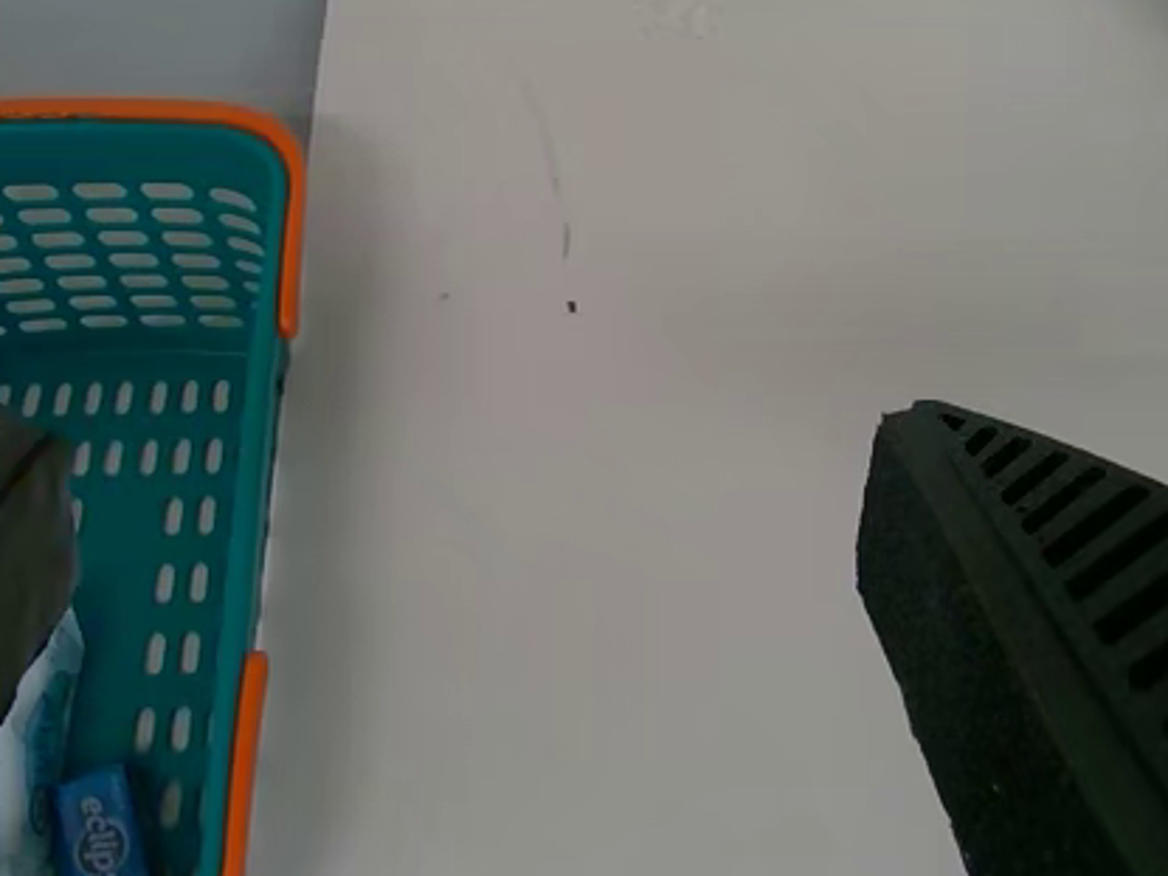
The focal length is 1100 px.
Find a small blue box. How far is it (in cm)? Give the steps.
Position in the image: (105, 857)
Opposite edges: (60, 873), (141, 852)
Size in the image = sqrt((141 - 60)**2 + (873 - 852)**2) = 84 px
Real size ~ 3.8 cm
Distance = focal length * real size / size in the image = 1100 * 3.8 / 84 = 49.8 cm
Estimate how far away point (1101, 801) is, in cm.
6.9
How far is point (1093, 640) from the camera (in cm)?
8.0
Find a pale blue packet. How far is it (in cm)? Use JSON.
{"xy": [9, 806], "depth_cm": 48.9}
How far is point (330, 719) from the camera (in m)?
0.421
